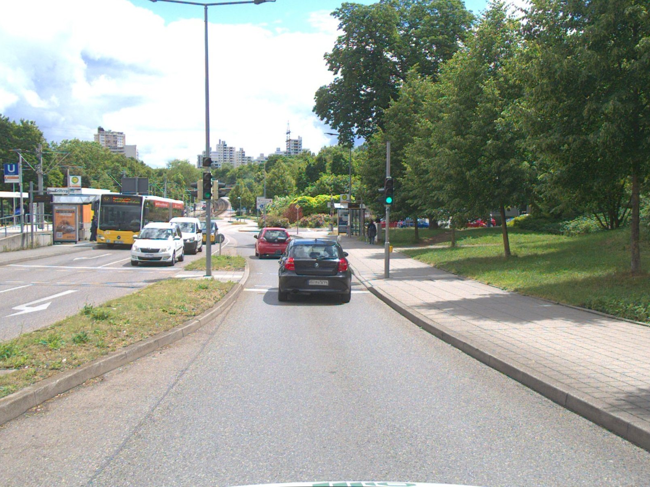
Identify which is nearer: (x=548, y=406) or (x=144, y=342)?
(x=548, y=406)

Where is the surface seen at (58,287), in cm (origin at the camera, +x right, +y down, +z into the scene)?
(-724, 113, 1786)

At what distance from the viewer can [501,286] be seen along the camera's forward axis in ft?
56.3

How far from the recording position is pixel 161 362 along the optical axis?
8.07 m

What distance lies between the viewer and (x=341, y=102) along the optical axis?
50.4m

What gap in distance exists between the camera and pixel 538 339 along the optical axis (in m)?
9.23

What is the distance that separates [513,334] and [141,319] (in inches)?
229

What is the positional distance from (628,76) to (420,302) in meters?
6.36

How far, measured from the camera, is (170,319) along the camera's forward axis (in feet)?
35.5

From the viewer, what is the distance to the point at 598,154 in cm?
1544

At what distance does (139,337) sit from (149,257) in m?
16.4

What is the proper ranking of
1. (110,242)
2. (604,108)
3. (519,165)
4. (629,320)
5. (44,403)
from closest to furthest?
(44,403)
(629,320)
(604,108)
(519,165)
(110,242)

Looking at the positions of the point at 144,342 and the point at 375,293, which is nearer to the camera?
the point at 144,342

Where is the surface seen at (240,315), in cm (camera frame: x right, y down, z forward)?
(-167, 135, 1299)

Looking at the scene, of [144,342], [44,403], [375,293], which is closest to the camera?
[44,403]

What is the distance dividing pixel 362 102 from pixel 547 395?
1800 inches

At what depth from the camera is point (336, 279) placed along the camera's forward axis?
14386 millimetres

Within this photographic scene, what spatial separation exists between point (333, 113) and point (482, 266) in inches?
1210

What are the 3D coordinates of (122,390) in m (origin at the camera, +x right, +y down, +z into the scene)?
(-2.05, 1.42, 6.65)

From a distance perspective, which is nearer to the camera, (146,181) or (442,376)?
(442,376)

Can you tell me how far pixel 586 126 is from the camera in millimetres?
16094

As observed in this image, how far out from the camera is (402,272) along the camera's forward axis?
75.1 feet

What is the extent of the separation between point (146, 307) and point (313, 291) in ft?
12.6
